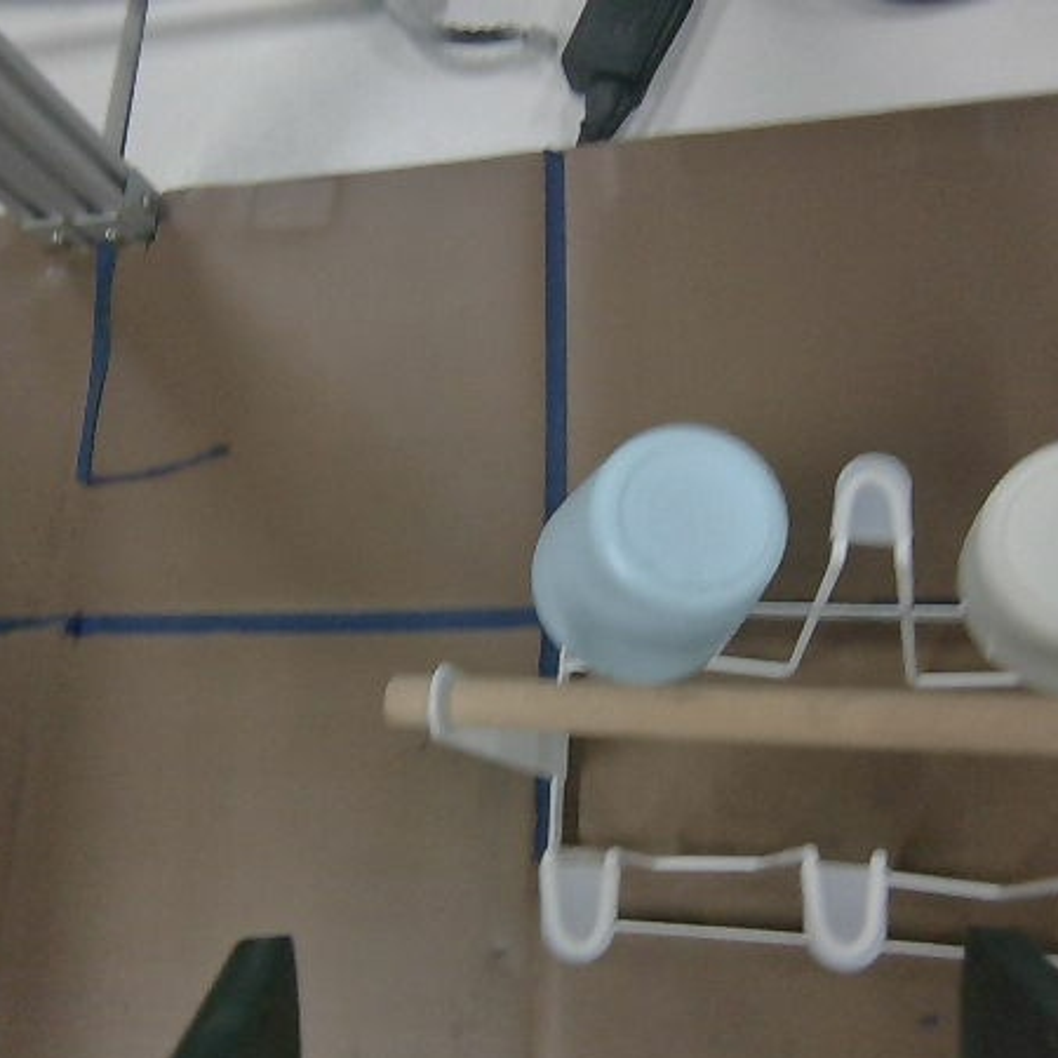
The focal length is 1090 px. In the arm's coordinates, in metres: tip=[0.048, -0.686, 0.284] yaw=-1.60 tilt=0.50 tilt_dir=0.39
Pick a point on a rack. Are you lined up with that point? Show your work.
Rack: at (845, 918)
Going straight down, the gripper lands at: (743, 949)
Gap right in the picture ≈ 0.035 m
Gap up in the picture ≈ 0.007 m
Picture right, in the arm's axes = (cos(yaw), sin(yaw)) = (cos(-1.60), sin(-1.60)) = (-0.029, -1.000)
Picture up, in the arm's axes = (-sin(yaw), cos(yaw)) = (1.000, -0.029)
Move = gap right × picture right + gap up × picture up = 0.035 × (-0.029, -1.000) + 0.007 × (1.000, -0.029) = (0.006, -0.035) m
New position = tip + move = (0.048, -0.686) + (0.006, -0.035) = (0.054, -0.721) m
Length of the move = √(0.006² + (-0.035)²) = 0.036 m
Lined up (within 0.02 m)? 0.036 ≥ 0.02, so no
